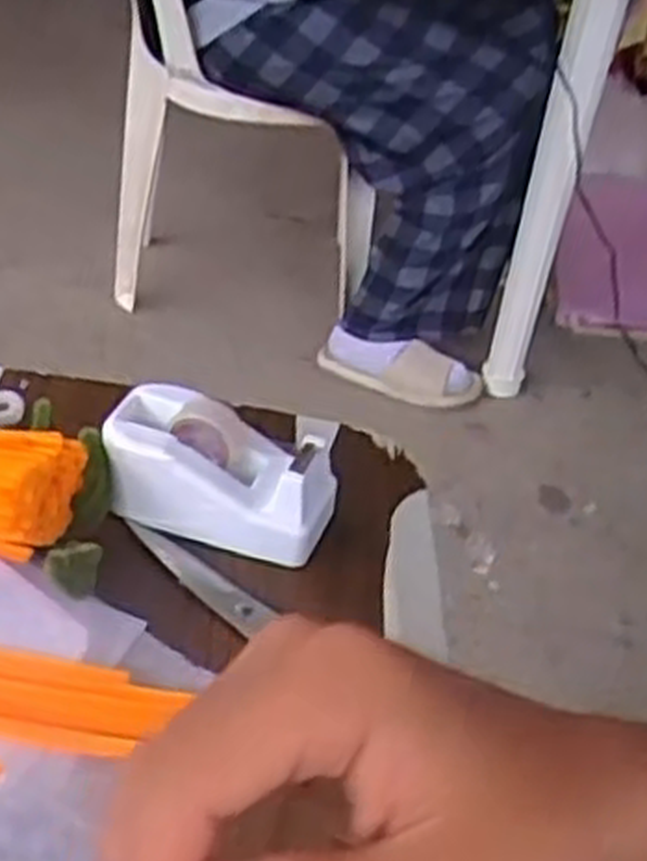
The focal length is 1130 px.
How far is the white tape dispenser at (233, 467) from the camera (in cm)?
51.1
